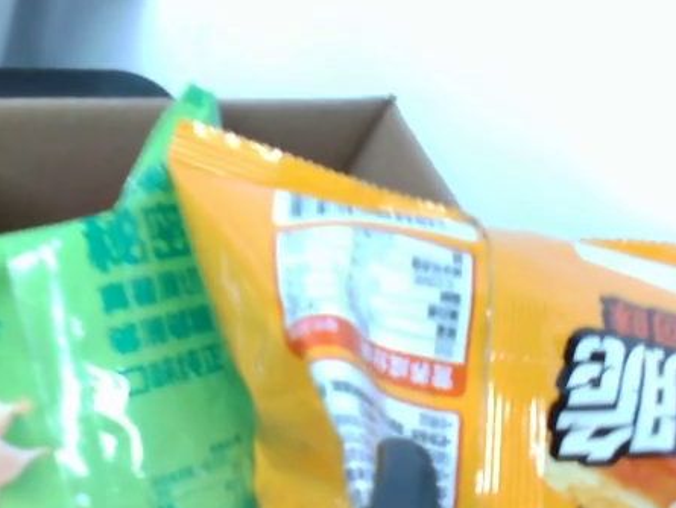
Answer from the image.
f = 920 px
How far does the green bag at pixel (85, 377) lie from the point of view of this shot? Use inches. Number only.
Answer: 9.1
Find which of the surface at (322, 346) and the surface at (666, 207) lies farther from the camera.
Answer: surface at (666, 207)
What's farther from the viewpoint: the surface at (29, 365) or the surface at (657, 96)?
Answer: surface at (657, 96)
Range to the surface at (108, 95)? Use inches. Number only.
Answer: 21.4
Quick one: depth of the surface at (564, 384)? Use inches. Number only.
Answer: 7.8
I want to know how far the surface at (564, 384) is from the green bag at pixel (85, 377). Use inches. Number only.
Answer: 4.6
